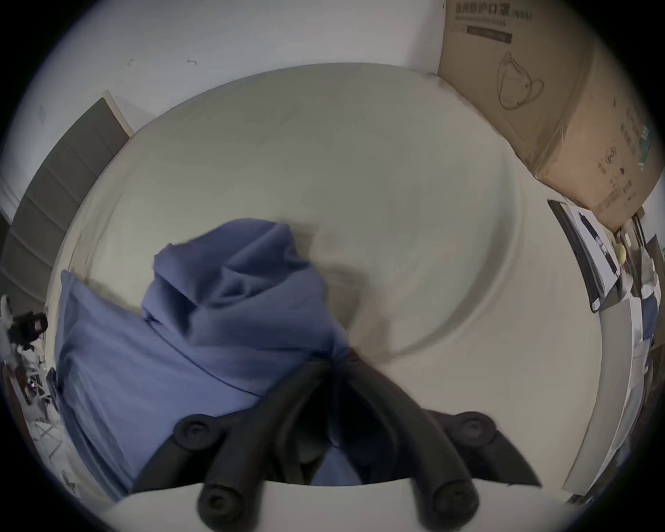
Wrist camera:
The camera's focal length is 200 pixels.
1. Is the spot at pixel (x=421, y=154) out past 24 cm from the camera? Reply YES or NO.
NO
